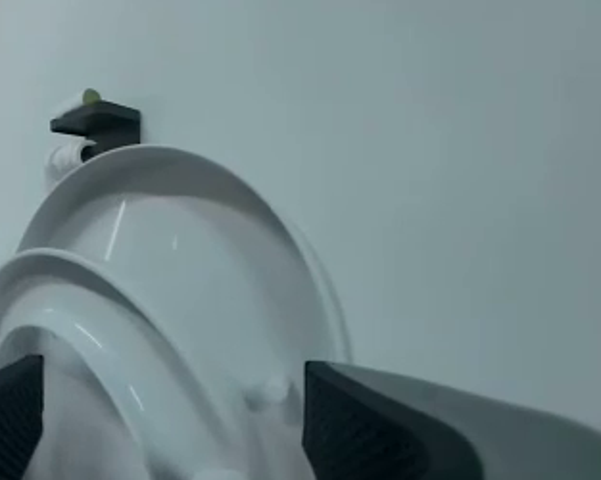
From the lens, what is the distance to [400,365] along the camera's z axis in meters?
0.359

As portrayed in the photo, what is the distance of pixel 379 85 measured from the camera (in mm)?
333

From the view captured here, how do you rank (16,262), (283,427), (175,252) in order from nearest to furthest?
(16,262) < (283,427) < (175,252)

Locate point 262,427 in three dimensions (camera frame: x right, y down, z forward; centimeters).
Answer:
(-1.7, 12.5, 18.1)

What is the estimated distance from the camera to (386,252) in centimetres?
35.2

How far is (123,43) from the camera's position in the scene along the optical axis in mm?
414

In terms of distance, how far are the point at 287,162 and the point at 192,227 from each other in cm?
19.6

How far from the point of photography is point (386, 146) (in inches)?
13.35

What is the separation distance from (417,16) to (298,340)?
375mm

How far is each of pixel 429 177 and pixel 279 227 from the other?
228 millimetres

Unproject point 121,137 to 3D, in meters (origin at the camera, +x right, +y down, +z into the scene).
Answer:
(-0.289, -0.178, 0.406)

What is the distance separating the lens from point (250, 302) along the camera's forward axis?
19.2 centimetres

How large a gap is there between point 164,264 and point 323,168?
0.743 ft

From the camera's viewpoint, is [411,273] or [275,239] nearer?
[275,239]

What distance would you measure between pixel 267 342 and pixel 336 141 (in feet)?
0.831

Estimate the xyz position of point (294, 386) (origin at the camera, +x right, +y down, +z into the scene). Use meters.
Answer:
(0.001, 0.091, 0.179)

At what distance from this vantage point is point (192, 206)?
0.677 ft

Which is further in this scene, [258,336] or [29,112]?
[29,112]

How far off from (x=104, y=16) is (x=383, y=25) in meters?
0.553

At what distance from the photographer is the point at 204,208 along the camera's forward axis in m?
0.204

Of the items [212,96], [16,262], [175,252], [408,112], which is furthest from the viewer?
[212,96]

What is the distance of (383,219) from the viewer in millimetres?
349

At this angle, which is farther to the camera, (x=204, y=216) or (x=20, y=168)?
(x=20, y=168)
